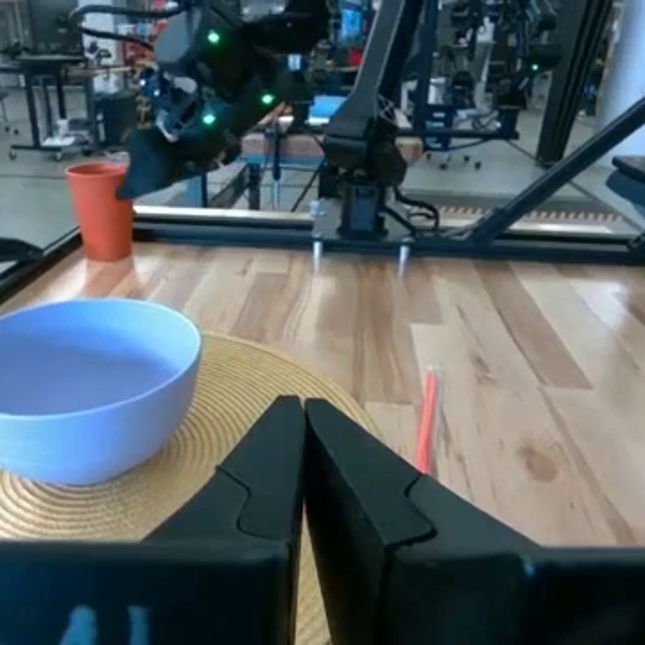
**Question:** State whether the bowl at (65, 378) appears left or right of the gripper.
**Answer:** left

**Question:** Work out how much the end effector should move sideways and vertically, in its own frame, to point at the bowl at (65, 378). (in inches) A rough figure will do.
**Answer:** 6 to the left, 4 down

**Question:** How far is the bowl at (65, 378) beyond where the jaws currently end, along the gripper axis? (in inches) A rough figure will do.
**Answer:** 10

